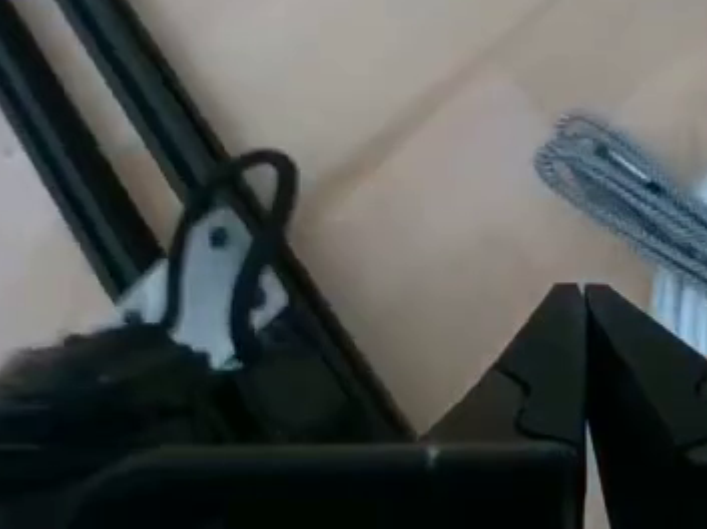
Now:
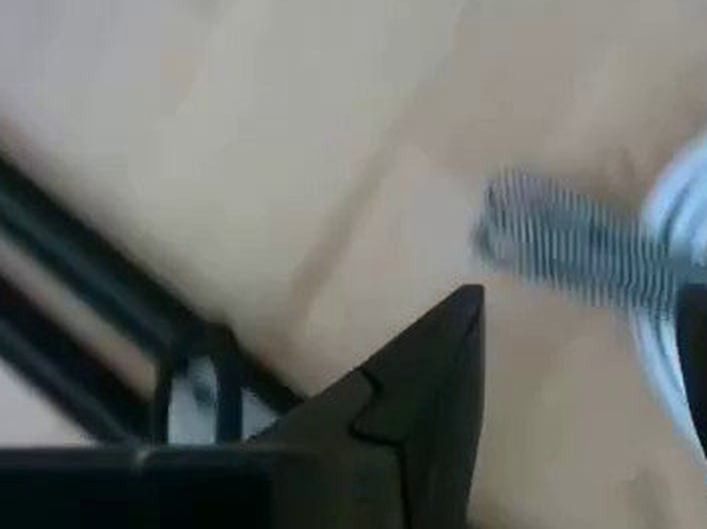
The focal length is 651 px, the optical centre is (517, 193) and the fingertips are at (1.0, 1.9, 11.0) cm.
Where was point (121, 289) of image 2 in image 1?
[173, 121]
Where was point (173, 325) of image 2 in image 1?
[211, 170]
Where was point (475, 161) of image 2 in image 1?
[555, 96]
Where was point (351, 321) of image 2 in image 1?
[382, 214]
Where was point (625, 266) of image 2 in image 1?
[668, 228]
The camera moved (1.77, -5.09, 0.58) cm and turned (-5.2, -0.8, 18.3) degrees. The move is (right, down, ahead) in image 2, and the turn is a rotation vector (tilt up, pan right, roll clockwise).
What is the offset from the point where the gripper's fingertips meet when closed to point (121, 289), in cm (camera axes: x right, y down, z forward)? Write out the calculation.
Same point in image 1: (173, 121)
Lens distortion: small
Without the rotation = (173, 121) rotated by (5.2, 0.8, -18.3) degrees = (168, 173)
Shift in y = 173 - 289 = -116 px
Pixels from centre = 173 - 193 = -20 px
Depth = (focal length · move down - pixels from centre · move ahead) / shift = (651 · (-5.09) - (-20) · 0.58) / (-116) = (-3313.59 - (-11.6)) / (-116) = -3301.99 / (-116) = 28.5 cm
Right of the camera ≈ -17.6 cm
Down from the camera ≈ 4.2 cm
From the fingertips = (right, down, depth) - fingertips = (-17.6, 4.2, 28.5) - (1.0, 1.9, 11.0) = (-18.6, 2.3, 17.5) cm
Between the fingers? no
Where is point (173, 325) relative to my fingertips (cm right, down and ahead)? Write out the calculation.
Same point in image 1: (211, 170)
Lens distortion: small
Without the rotation = (211, 170) rotated by (5.2, 0.8, -18.3) degrees = (221, 207)
Shift in y = 207 - 325 = -118 px
Pixels from centre = 207 - 193 = 14 px
Depth = (focal length · move down - pixels from centre · move ahead) / shift = (651 · (-5.09) - 14 · 0.58) / (-118) = (-3313.59 - 8.12) / (-118) = -3321.71 / (-118) = 28.2 cm
Right of the camera ≈ -15.1 cm
Down from the camera ≈ 5.7 cm
From the fingertips = (right, down, depth) - fingertips = (-15.1, 5.7, 28.2) - (1.0, 1.9, 11.0) = (-16.1, 3.8, 17.2) cm
Between the fingers? no
